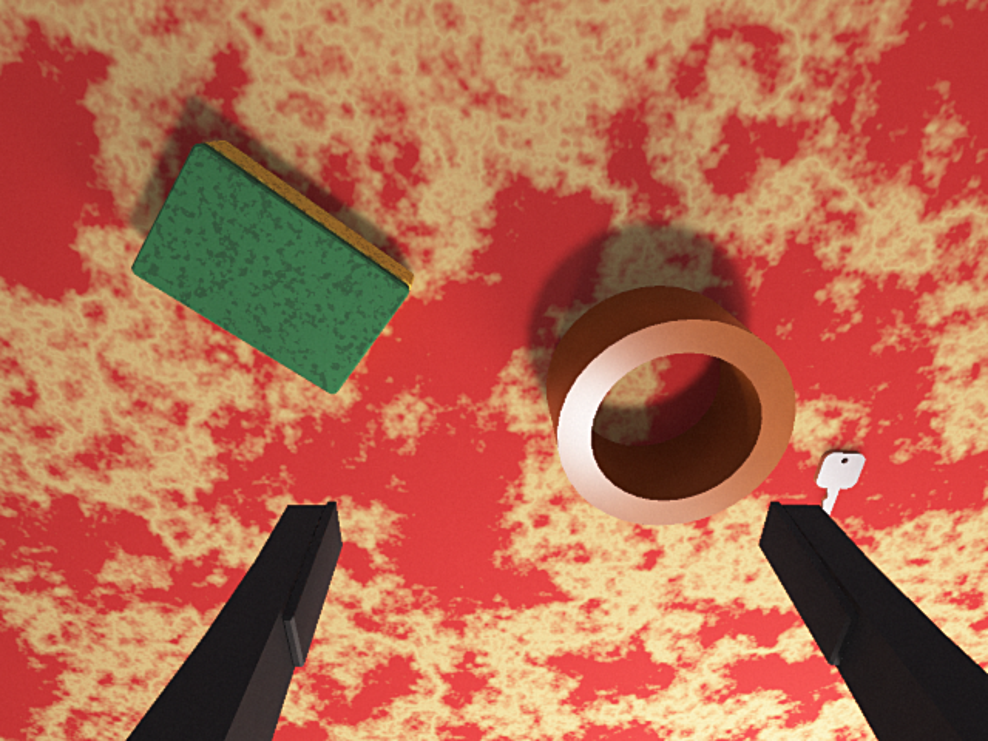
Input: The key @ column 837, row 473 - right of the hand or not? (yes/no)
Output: Yes.
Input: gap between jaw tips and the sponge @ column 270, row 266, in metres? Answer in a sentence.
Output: The sponge @ column 270, row 266 lies roughly 0.19 metres from the fingertips.
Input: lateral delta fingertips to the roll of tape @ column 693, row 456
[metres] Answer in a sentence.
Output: Taken left-right from the claw, the roll of tape @ column 693, row 456 is located 0.09 metres right.
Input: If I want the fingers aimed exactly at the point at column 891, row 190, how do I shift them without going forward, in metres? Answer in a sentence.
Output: Lining the jaws up with the point at column 891, row 190 requires a translation of 0.17 metres right and 0.02 metres up.
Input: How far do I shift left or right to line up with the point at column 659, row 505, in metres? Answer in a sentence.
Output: With respect to the gripper tips, the lateral displacement of the point at column 659, row 505 is 0.07 metres right.
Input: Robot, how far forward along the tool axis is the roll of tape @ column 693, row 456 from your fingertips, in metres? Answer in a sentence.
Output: Along the tool axis, the roll of tape @ column 693, row 456 sits beyond the tool tip by 0.17 metres.
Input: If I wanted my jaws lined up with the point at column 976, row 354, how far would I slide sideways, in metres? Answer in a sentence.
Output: Laterally, the point at column 976, row 354 lies away from the gripper tips by 0.24 metres right.
